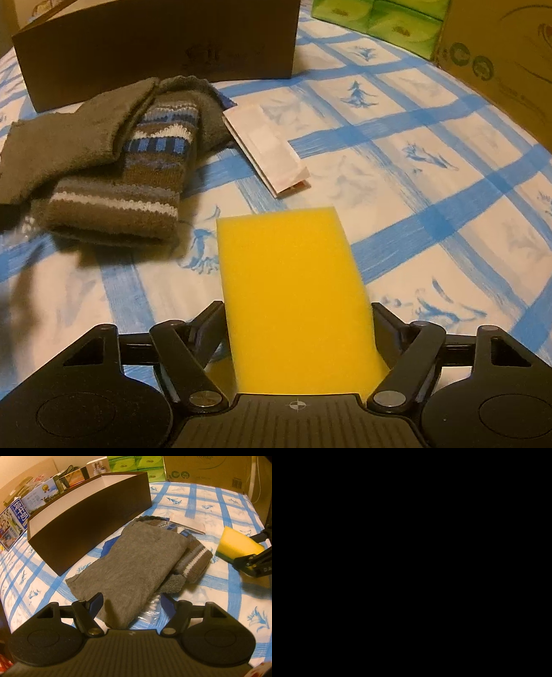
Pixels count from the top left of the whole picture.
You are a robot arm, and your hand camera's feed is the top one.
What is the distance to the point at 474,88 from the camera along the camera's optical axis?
0.387 metres

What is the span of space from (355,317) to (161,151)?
15.4 centimetres

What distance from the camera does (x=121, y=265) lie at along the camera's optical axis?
0.613 feet

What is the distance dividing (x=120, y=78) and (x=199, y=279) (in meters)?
0.272

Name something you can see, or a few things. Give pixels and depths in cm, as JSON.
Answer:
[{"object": "yellow sponge", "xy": [293, 303], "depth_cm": 12.3}]

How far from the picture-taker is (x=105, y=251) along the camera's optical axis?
0.191 meters

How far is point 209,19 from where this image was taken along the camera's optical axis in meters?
0.273

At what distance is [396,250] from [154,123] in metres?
0.193

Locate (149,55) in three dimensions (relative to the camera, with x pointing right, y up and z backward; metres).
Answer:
(-0.142, 0.186, -0.291)

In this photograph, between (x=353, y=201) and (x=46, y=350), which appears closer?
(x=46, y=350)

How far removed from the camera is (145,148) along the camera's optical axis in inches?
7.46

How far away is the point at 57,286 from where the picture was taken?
17.3 centimetres

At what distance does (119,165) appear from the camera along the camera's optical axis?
0.591 ft

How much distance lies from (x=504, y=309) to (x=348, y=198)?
143 millimetres

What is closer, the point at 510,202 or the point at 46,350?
the point at 46,350

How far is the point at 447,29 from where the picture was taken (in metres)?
0.385

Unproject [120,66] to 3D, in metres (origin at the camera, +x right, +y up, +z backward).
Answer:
(-0.179, 0.179, -0.293)

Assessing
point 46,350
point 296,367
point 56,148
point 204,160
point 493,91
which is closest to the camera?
point 296,367
